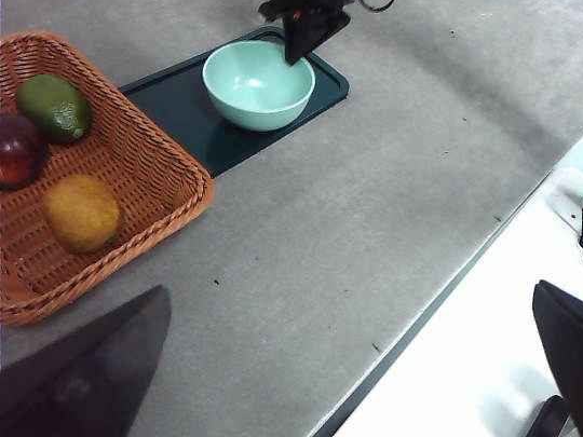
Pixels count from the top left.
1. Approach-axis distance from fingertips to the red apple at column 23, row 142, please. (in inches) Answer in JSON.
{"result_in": 12.4}
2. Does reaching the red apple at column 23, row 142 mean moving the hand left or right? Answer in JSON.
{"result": "left"}
